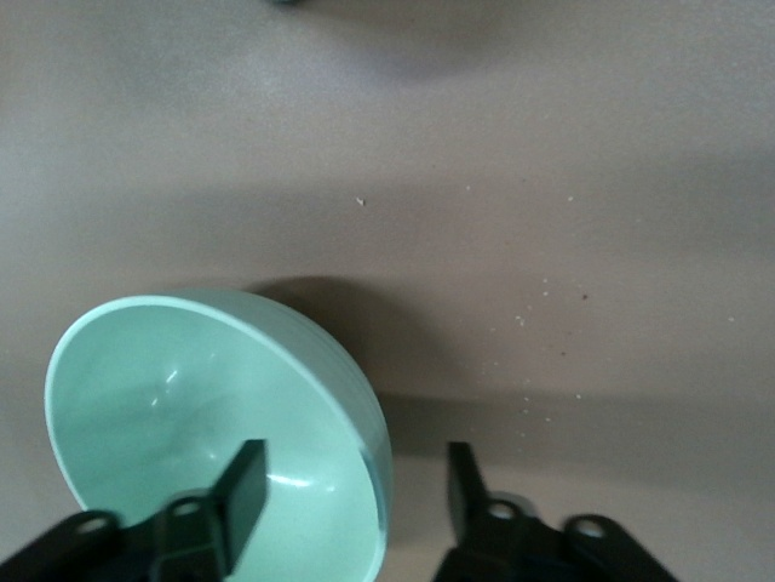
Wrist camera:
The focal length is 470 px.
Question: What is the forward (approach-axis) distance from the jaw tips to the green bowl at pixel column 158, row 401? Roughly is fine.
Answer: 2 inches.

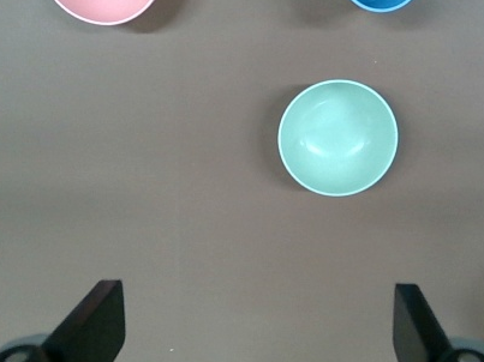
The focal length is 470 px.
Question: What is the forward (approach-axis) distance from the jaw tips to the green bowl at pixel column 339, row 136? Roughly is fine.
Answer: 16 inches.

